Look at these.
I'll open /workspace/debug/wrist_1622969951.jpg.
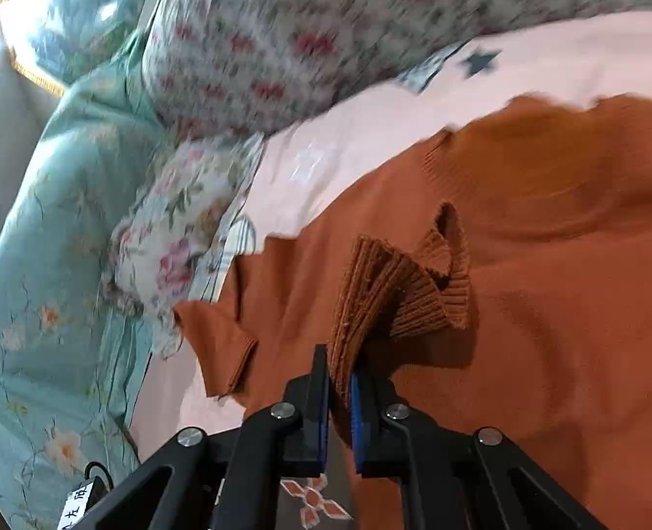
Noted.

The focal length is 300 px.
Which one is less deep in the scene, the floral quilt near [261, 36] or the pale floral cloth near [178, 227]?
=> The floral quilt.
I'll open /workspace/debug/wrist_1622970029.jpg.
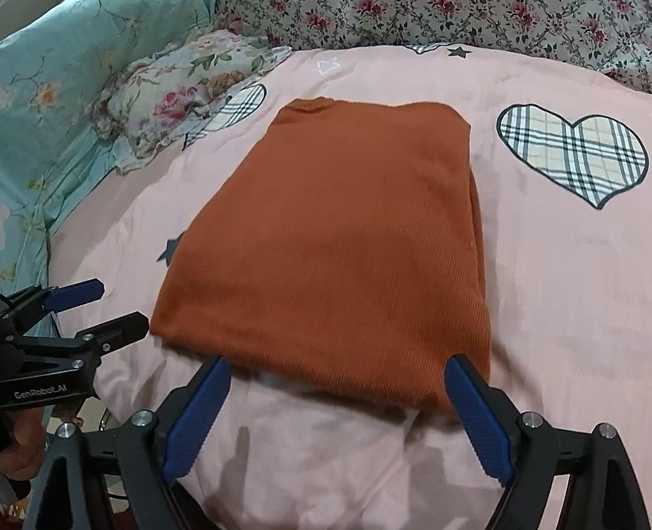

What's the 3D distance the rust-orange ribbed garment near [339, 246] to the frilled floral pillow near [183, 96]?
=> Approximately 57.8 centimeters.
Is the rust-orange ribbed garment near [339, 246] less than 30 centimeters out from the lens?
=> Yes.
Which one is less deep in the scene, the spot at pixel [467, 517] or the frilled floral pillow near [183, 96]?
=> The spot at pixel [467, 517].
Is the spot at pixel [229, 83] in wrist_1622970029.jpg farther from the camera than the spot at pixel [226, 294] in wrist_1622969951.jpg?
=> Yes.
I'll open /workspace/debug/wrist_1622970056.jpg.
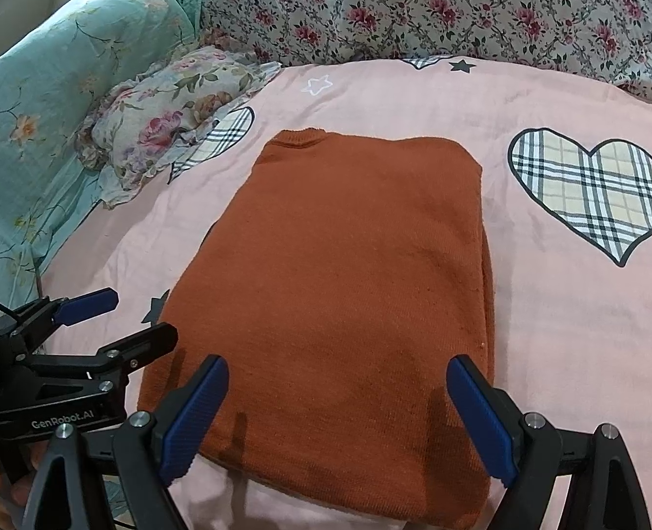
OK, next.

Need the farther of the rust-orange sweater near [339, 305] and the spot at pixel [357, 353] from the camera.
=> The rust-orange sweater near [339, 305].
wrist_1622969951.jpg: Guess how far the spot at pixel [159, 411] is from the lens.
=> Approximately 40.4 centimeters.
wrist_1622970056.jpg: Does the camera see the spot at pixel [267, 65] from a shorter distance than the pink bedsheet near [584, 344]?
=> No.
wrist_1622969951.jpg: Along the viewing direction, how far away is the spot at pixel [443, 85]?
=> Approximately 22.8 centimeters.
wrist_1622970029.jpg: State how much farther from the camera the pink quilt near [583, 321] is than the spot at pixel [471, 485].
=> Approximately 2.7 centimeters.
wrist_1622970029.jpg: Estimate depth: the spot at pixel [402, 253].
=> Approximately 17.4 centimeters.
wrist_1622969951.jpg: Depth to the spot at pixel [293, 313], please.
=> Approximately 26.2 centimeters.
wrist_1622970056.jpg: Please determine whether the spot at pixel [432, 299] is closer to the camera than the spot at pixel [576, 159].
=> Yes.
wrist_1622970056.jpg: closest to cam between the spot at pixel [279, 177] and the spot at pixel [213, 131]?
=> The spot at pixel [279, 177].
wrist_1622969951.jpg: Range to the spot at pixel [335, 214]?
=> Approximately 27.6 centimeters.
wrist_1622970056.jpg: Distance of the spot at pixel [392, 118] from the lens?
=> Approximately 35.1 centimeters.
